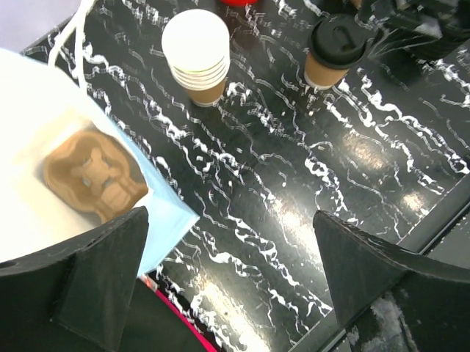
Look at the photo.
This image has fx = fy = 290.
Q: Pushing it away from the image centre, which direction does the black lid go: right or left?
A: right
Q: If a robot wrongly reported which side of the cup the black lid is on, what did it report, right or left?
A: left
Q: If the cup were removed, would the number of items to the left of the gripper, from the camera's view, go down?
A: yes
